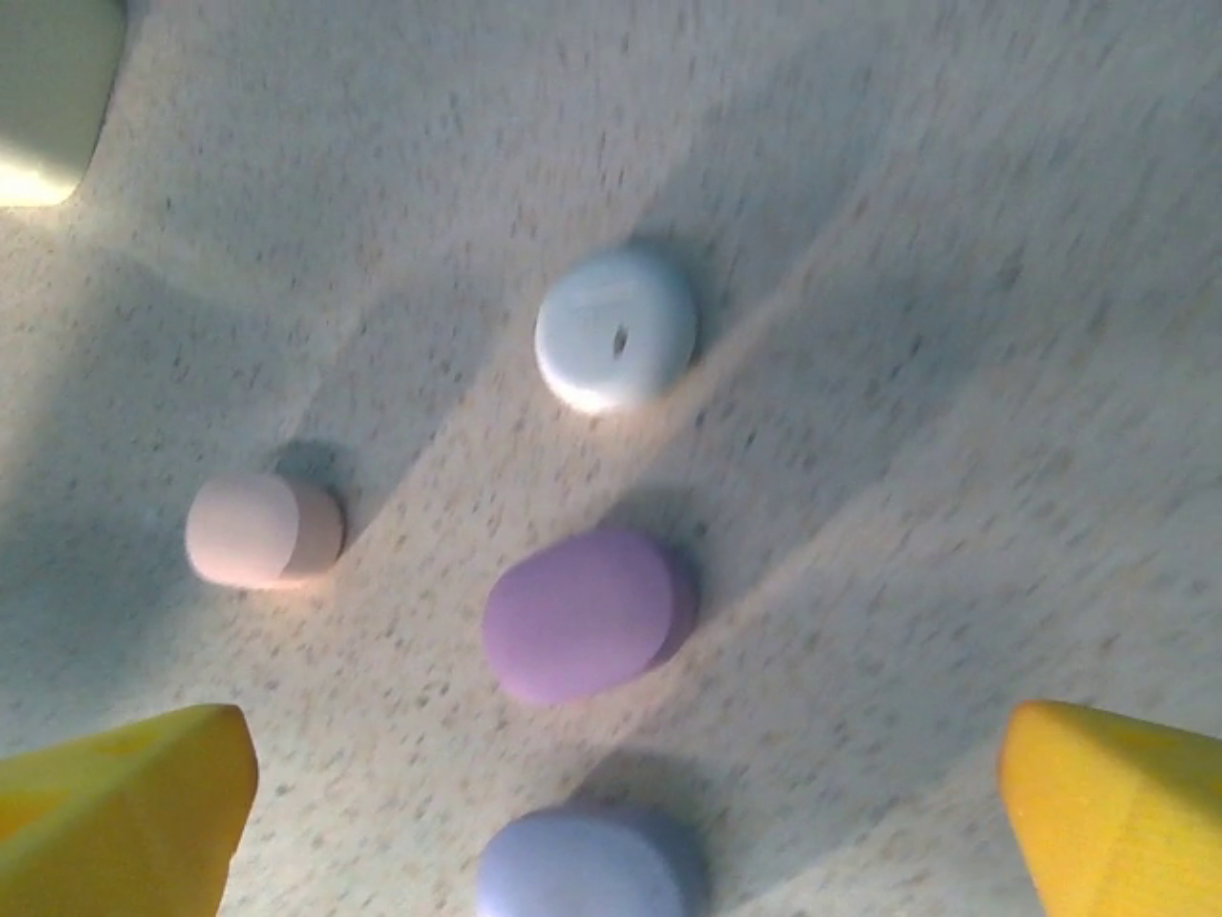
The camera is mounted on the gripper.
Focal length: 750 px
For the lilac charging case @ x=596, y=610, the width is 40 mm.
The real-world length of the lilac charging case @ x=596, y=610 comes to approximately 59 mm.
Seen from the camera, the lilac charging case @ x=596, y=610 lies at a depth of 192 mm.
